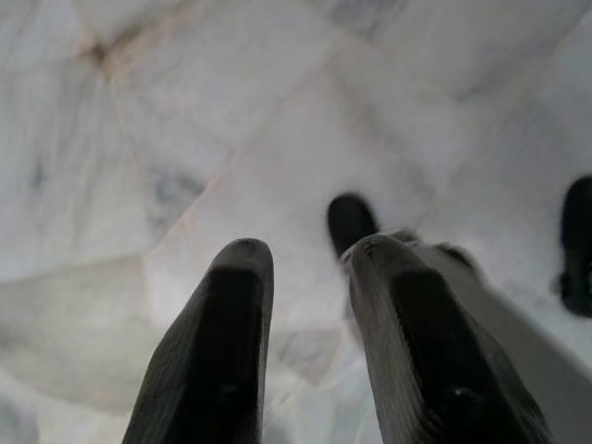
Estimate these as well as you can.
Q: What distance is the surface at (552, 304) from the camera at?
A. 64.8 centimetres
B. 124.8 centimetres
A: A
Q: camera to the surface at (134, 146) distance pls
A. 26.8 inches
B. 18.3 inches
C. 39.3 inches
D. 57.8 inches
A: A
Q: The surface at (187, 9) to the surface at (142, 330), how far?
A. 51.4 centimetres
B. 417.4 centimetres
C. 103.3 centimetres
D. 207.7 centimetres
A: A
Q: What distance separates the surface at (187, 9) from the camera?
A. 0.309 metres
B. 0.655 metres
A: B
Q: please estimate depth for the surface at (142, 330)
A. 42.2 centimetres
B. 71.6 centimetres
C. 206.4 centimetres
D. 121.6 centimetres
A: B
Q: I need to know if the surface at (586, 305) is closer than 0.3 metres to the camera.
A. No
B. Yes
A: A
